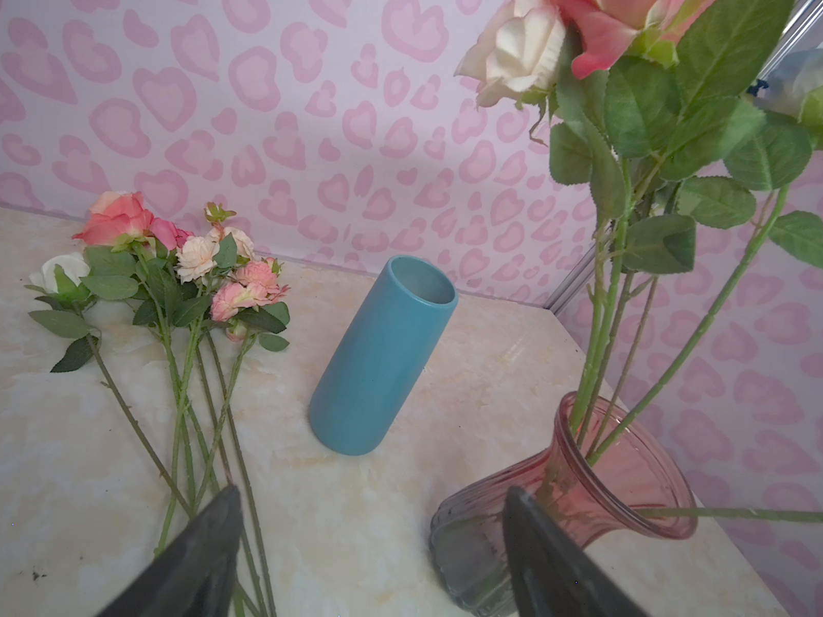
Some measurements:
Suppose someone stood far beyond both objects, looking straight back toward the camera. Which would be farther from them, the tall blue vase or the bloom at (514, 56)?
The bloom

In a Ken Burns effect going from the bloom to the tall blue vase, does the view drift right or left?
Left

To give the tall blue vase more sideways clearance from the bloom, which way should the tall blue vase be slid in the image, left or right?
Left

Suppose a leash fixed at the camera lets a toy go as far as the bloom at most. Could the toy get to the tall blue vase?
No

